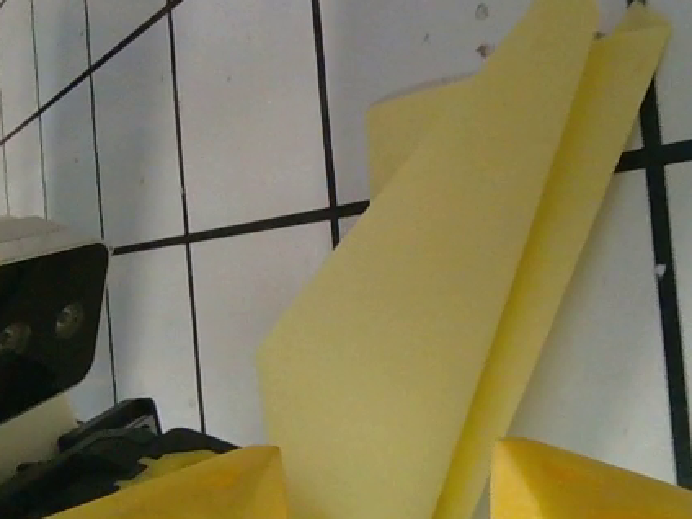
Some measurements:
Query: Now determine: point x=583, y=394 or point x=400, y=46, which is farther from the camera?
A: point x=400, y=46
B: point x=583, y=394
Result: A
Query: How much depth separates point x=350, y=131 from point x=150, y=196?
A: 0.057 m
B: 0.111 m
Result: B
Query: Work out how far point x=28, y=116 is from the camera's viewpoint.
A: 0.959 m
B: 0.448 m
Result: B
